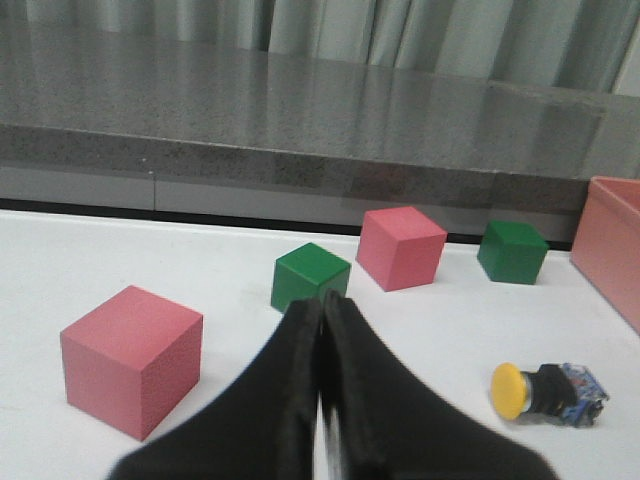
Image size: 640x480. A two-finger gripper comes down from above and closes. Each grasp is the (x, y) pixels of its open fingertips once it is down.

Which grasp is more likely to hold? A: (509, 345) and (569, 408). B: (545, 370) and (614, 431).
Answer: B

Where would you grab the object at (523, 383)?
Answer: [[482, 379], [604, 416]]

